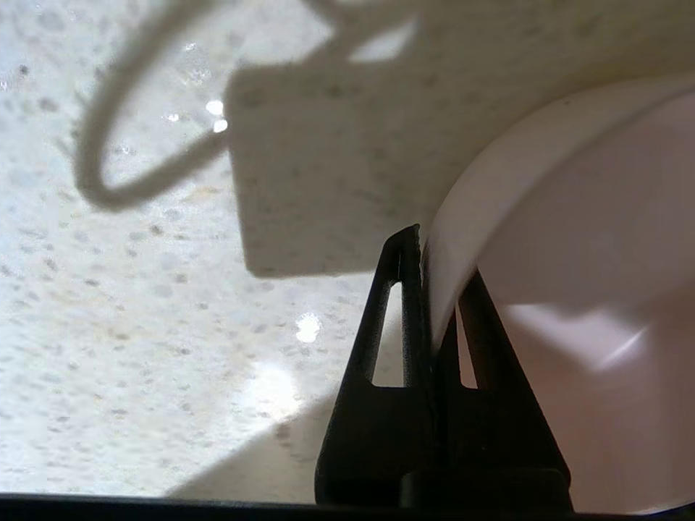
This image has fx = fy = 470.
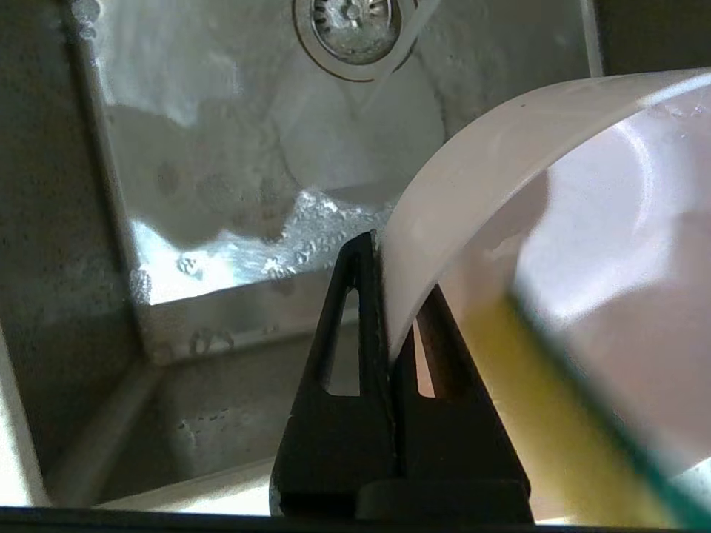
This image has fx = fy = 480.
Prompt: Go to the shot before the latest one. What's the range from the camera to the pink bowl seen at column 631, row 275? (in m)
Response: Along the camera's viewing axis, the pink bowl seen at column 631, row 275 is 0.147 metres out.

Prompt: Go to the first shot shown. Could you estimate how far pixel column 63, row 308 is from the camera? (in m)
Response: Judging by eye, pixel column 63, row 308 is 0.143 metres from the camera.

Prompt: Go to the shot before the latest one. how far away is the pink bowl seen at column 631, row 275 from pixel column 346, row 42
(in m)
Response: Going straight from pixel column 346, row 42 to the pink bowl seen at column 631, row 275 covers 0.114 metres.

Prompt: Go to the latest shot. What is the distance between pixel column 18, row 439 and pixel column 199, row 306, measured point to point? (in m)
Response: The estimated distance from pixel column 199, row 306 to pixel column 18, row 439 is 0.219 metres.

